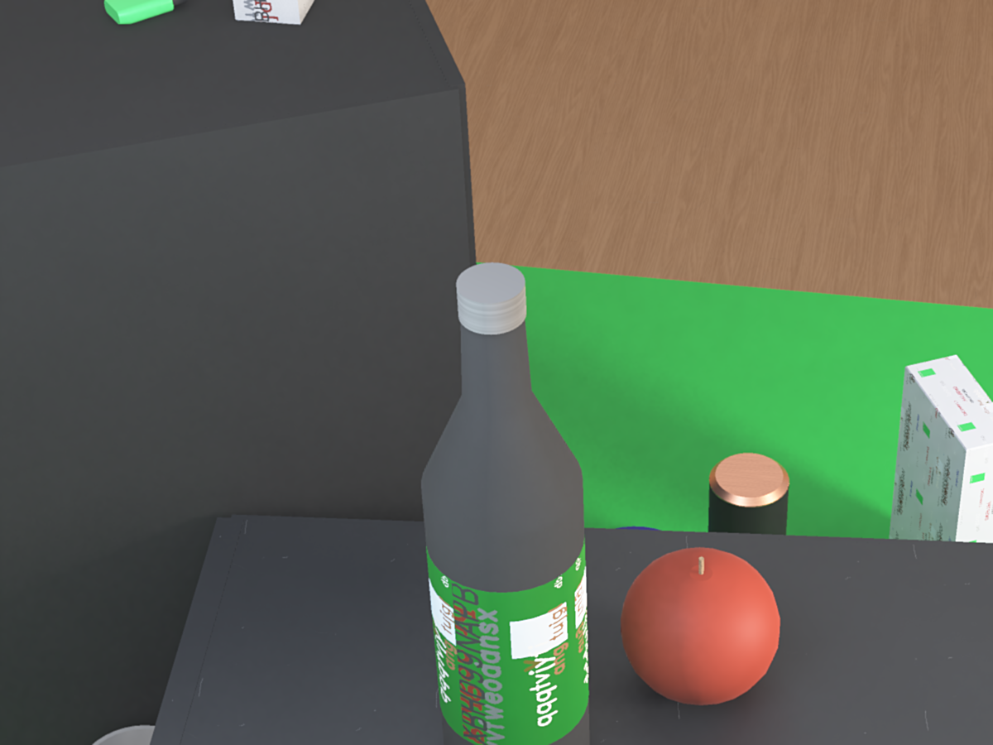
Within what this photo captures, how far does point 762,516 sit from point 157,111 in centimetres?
51.2

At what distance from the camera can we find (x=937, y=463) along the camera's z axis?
144.8 cm

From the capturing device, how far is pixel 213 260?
1180 mm

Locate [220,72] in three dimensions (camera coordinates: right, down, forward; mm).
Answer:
(-150, -163, 1178)

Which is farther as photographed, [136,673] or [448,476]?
[136,673]

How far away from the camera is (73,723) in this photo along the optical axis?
136.4 centimetres

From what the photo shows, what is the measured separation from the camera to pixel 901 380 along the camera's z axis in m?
1.727

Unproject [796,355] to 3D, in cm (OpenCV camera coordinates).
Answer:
(24.3, -1.4, 175.8)

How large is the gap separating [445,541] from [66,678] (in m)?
0.429

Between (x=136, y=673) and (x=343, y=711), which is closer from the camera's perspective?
(x=343, y=711)

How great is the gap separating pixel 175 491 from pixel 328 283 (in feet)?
0.539

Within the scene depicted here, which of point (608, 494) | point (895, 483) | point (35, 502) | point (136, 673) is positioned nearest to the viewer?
point (35, 502)

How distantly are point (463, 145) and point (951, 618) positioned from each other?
1.223 feet

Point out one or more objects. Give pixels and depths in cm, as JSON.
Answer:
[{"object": "bottle", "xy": [505, 540], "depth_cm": 98.8}]

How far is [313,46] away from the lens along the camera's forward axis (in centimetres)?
119.6

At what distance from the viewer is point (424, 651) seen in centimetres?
118.8

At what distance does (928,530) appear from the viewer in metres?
1.490

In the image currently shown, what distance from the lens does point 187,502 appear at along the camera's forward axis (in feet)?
4.195
